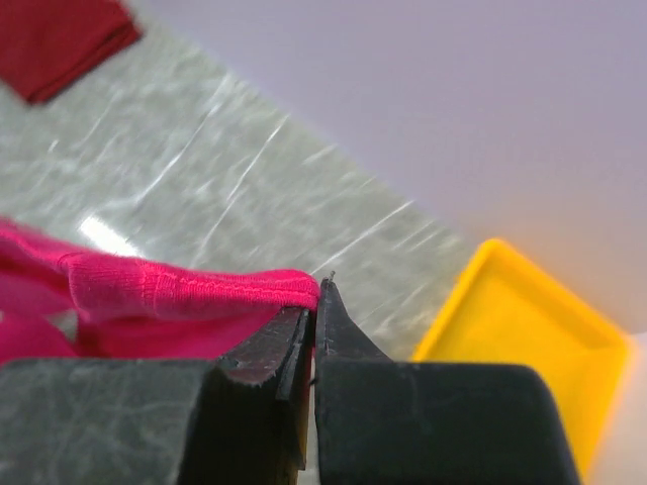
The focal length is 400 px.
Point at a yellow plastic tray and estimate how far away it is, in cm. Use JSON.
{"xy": [509, 313], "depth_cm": 58.8}
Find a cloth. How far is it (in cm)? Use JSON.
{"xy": [53, 39], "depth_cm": 58.9}
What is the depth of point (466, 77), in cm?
42.2
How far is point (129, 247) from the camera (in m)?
0.525
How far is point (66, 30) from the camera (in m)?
0.599
